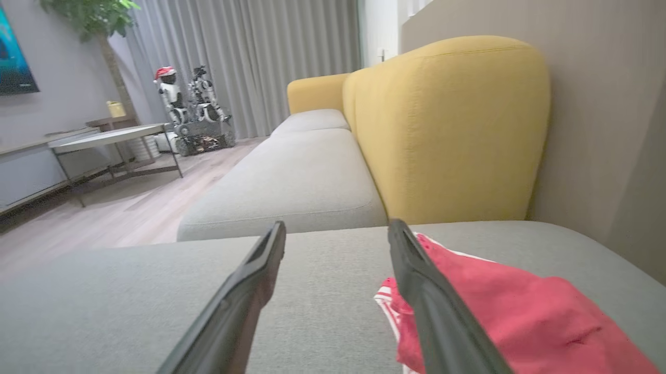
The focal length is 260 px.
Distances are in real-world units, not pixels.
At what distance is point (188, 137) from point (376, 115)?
3035mm

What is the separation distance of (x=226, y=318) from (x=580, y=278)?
42.3cm

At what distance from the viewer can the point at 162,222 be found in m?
1.48

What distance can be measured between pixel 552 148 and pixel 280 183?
649 millimetres

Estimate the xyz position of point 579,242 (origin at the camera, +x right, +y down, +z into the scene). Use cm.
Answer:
(38.7, 5.5, 38.9)

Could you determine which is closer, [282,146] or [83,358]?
[83,358]

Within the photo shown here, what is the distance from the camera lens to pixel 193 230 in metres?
0.65

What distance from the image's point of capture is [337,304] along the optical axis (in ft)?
0.99

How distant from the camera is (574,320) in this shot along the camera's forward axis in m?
0.18

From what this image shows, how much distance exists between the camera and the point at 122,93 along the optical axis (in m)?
2.85

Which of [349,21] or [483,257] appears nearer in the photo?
[483,257]

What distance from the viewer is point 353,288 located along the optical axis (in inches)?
12.68

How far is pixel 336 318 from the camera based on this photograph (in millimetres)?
283

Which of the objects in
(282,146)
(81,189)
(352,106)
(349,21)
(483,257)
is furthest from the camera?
(349,21)

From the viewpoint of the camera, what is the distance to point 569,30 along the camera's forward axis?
0.45m

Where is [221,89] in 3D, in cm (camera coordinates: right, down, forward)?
(-152.6, -162.0, 346.7)

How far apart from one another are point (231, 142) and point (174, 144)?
0.70 meters

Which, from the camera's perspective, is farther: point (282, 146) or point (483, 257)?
point (282, 146)

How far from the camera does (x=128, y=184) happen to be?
225.6cm

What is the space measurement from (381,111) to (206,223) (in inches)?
21.31

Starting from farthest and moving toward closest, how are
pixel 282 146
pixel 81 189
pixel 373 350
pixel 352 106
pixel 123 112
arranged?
pixel 123 112
pixel 81 189
pixel 352 106
pixel 282 146
pixel 373 350

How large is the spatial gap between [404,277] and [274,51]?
3.89 metres

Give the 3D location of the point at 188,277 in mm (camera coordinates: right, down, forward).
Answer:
(-216, 104, 380)
